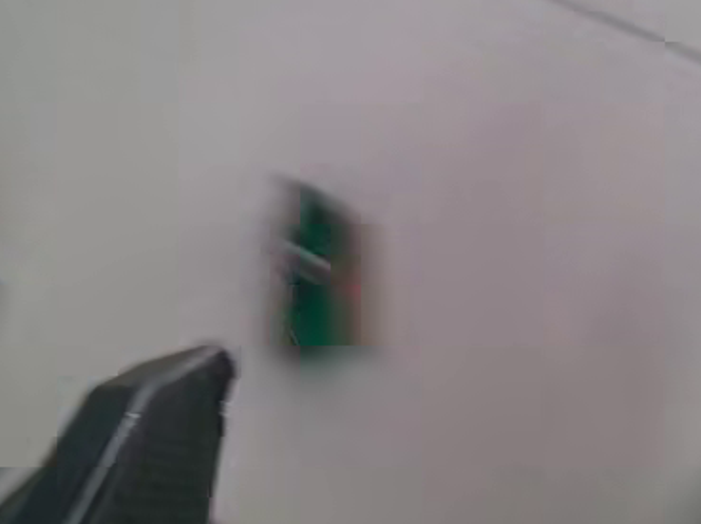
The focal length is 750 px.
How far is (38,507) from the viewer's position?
0.064 meters

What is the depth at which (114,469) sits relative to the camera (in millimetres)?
68

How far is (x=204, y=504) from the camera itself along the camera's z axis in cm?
9.2

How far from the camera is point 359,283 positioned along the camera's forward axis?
0.197 meters
